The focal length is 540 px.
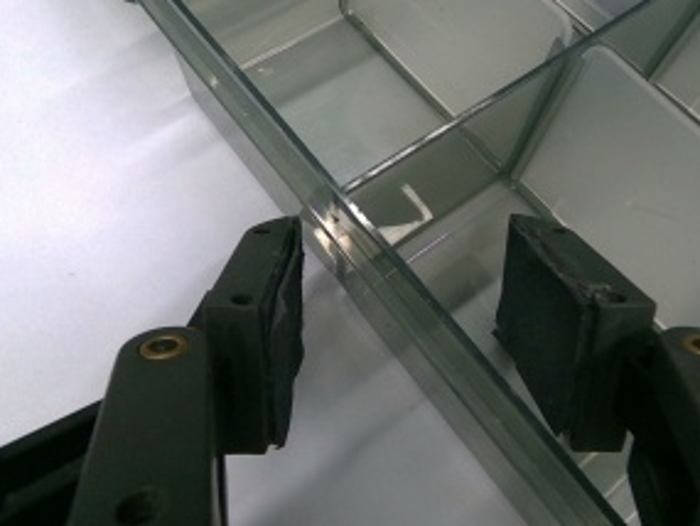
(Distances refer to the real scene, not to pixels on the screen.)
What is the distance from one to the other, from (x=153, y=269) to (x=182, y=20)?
52 mm

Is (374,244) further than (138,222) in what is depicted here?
No

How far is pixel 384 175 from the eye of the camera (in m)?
0.08

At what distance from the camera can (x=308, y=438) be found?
0.333ft

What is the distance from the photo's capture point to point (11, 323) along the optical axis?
110 mm

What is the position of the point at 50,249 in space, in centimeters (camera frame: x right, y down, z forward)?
(-6.4, -0.3, 11.6)

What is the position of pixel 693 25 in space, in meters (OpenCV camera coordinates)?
(0.076, -0.052, 0.113)

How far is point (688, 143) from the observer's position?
0.08 m

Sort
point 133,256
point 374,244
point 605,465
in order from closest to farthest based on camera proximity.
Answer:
1. point 374,244
2. point 605,465
3. point 133,256

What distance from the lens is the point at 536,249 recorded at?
0.08 m

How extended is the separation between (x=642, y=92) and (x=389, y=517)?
83mm

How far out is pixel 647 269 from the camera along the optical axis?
0.328ft

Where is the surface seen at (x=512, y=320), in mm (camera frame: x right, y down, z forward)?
(28, 10, 90)

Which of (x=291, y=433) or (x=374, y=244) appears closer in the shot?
(x=374, y=244)

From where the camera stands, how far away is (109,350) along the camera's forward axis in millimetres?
108

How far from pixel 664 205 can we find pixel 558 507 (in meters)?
0.05

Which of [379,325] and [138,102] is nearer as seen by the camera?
[379,325]

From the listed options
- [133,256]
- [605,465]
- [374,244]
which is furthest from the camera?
[133,256]

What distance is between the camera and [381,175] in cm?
7.8

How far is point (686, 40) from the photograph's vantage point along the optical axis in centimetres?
11.8

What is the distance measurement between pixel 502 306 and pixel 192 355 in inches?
2.15

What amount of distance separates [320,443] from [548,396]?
0.04 m

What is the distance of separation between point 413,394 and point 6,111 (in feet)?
0.38
